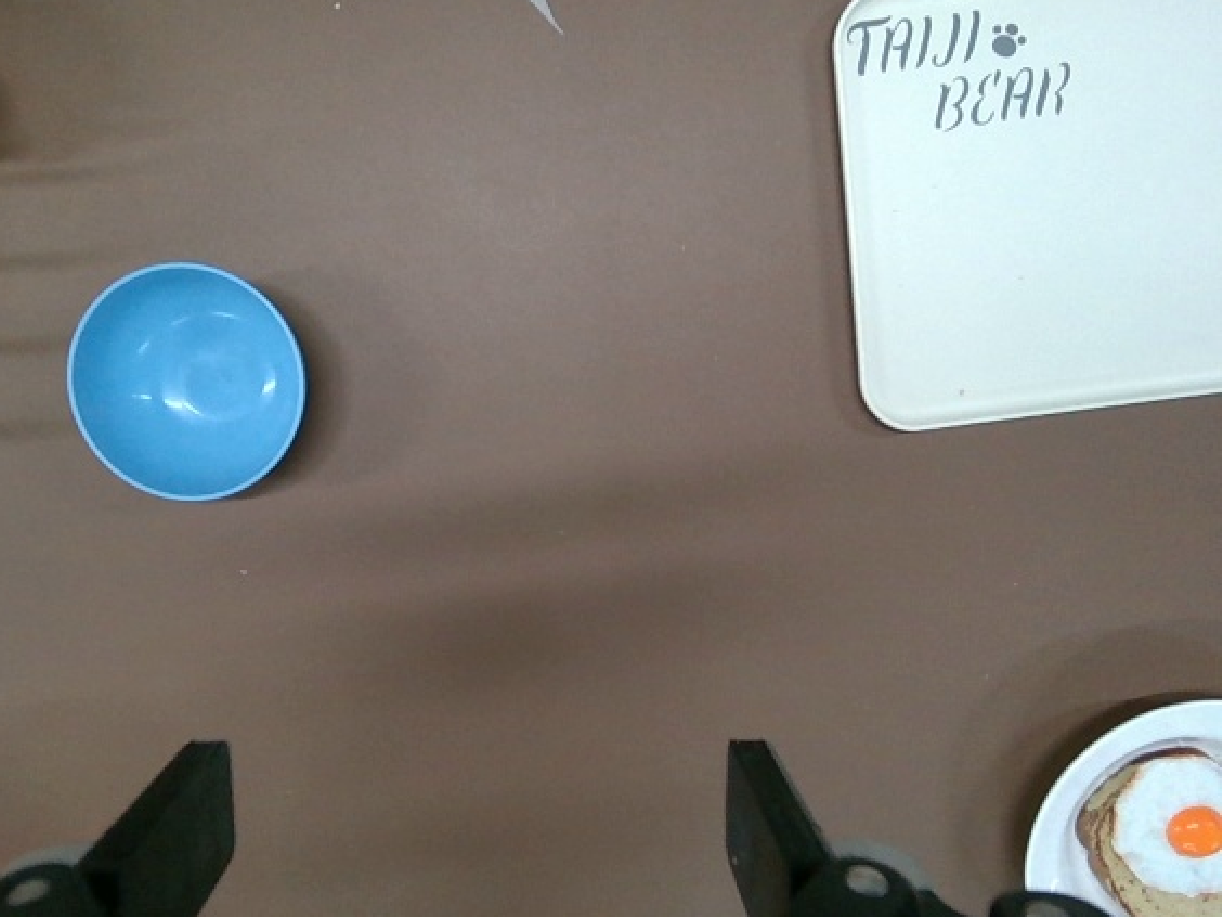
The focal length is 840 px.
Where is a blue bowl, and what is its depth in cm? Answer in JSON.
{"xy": [185, 365], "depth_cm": 51.2}
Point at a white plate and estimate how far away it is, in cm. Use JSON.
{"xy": [1032, 107], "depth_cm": 50.1}
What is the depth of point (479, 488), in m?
0.531
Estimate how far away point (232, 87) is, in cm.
50.0
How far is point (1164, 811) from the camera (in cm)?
53.6
